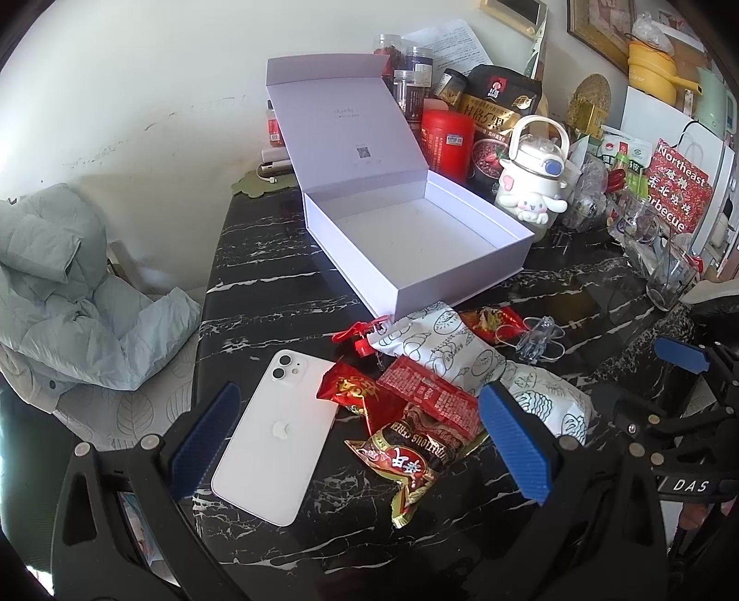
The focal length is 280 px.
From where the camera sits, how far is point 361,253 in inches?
10.45

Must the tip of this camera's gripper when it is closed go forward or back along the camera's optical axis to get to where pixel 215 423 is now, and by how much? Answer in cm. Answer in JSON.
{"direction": "back", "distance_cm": 4.9}

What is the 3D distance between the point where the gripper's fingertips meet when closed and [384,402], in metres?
0.08

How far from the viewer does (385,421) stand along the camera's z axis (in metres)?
0.19

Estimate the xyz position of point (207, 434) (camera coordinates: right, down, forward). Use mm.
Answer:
(-51, 46, 76)

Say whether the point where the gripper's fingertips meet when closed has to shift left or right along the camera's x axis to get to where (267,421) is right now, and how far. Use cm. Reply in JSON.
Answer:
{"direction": "left", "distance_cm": 7.4}

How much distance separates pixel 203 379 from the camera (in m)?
0.23

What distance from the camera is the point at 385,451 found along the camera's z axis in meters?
0.15

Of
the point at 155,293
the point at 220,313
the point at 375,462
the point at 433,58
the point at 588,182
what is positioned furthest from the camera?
the point at 155,293

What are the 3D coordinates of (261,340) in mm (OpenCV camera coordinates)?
(-98, 44, 265)

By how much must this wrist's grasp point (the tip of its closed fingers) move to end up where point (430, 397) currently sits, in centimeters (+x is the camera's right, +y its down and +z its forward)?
(4.7, 3.2, 4.6)

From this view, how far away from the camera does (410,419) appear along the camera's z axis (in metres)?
0.16

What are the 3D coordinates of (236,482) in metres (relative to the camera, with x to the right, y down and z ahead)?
(-0.092, 0.137, 0.162)

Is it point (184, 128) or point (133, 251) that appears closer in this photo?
point (184, 128)

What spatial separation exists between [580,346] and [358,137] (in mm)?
428

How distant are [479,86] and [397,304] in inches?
21.12

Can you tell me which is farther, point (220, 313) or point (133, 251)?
point (133, 251)

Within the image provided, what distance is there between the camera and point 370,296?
28.3cm

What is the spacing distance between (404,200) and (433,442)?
39.6 cm

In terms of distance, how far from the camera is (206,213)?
63.4 cm

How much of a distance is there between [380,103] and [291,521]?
57.5 cm

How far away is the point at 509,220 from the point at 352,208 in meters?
0.23

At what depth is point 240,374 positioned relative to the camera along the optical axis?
23.7 centimetres

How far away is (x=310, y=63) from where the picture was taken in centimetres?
34.8

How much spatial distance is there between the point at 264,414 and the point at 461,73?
0.68 metres

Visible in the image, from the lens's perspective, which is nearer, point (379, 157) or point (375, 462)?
point (375, 462)

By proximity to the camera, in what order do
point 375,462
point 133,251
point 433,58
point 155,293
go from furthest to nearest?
point 155,293 → point 133,251 → point 433,58 → point 375,462
